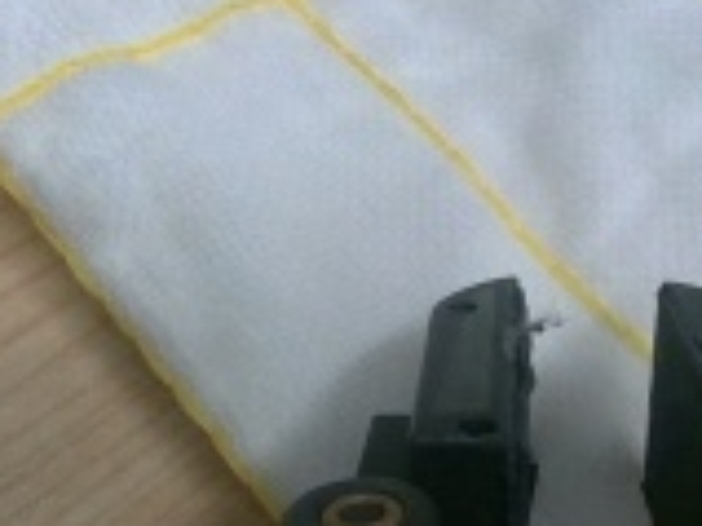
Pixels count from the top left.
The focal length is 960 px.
### Looking at this photo, what's the depth of point (660, 46)?
A: 7 cm
B: 14 cm
B

### Quick one: depth of point (130, 179)?
A: 3 cm
B: 12 cm
C: 6 cm
B

### Q: distance between point (351, 408) and point (602, 329)?
A: 6 cm
B: 3 cm
C: 11 cm
D: 21 cm
B

### dist point (130, 179) to point (668, 223)?
A: 7 cm
B: 10 cm
A

